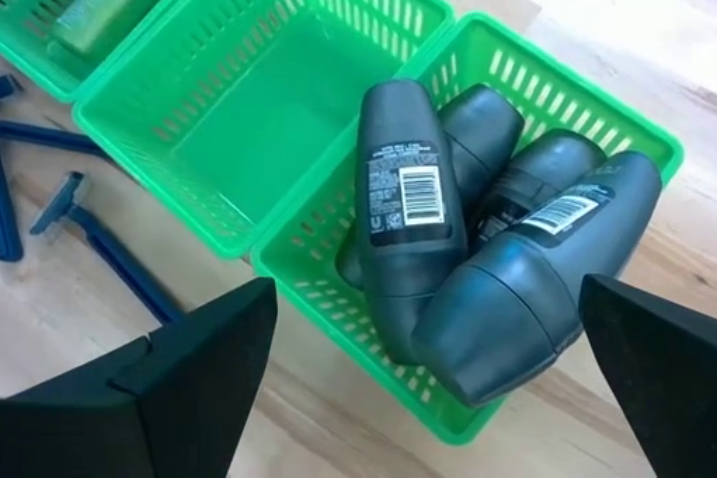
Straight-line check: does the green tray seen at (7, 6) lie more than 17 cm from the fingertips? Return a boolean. True
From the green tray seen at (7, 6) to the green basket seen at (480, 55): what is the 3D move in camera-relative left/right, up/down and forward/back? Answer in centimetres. 26.1 cm to the right, 4.2 cm down, 3.7 cm back
